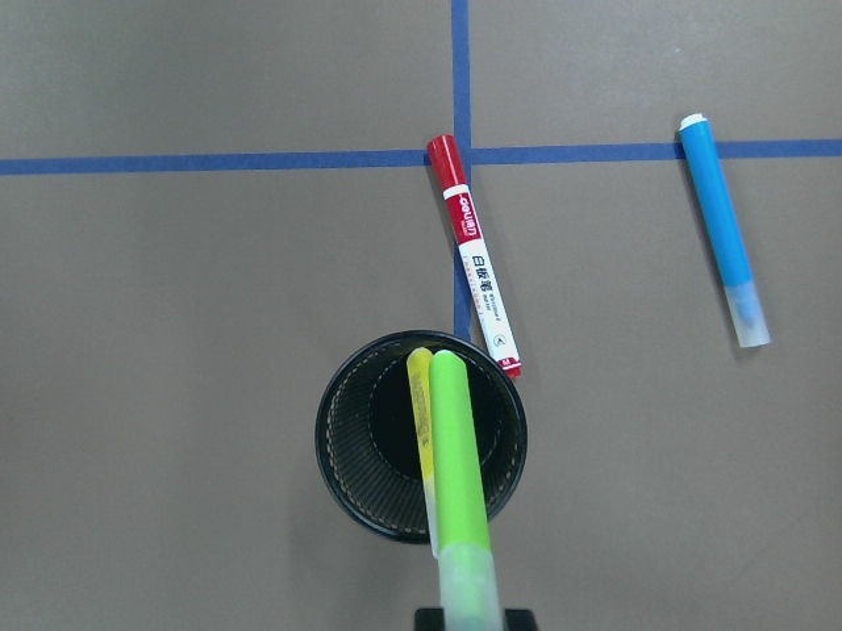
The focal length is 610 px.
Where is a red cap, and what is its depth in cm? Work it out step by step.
Location: (442, 150)
Edges: (438, 137), (453, 185)
Apparent span = sqrt((453 - 438)^2 + (185 - 137)^2) = 50 px
Real span: about 3.1 cm
Distance = focal length * real span / apparent span = 610 * 3.1 / 50 = 37.8 cm
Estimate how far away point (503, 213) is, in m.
0.380
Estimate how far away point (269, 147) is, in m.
0.395
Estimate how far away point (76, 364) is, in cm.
39.6
